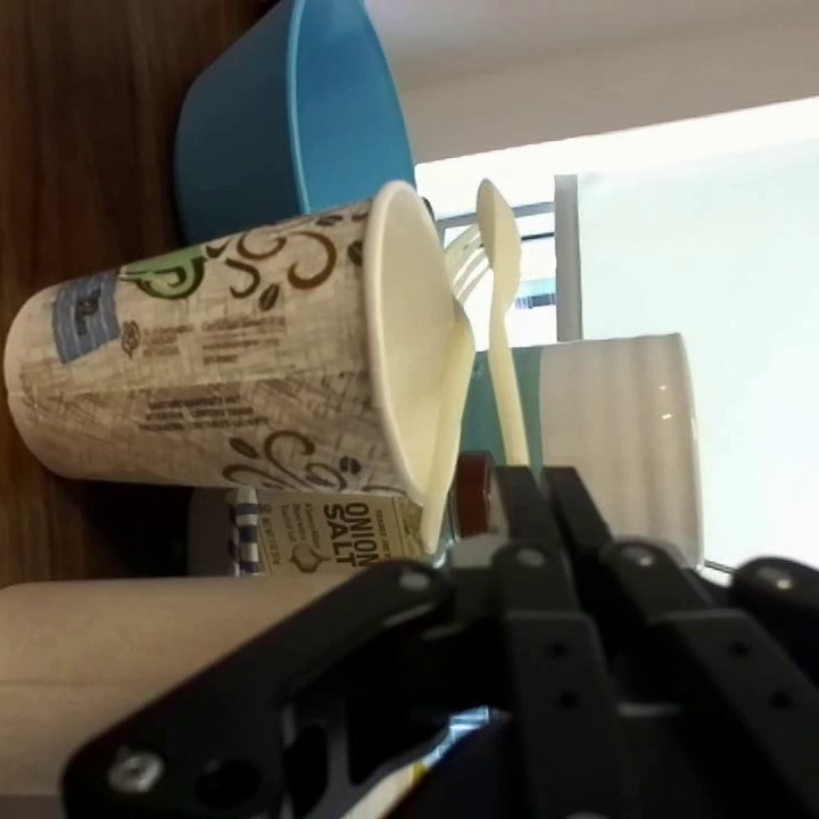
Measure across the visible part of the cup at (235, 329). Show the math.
Physical span ≈ 13.0 cm
Edge pixels: (19, 314), (457, 345)
Span in the image = √((457 - 19)² + (345 - 314)²) = 439 px
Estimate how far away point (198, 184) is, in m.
0.33
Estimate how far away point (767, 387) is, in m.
1.25
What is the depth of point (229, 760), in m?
0.09
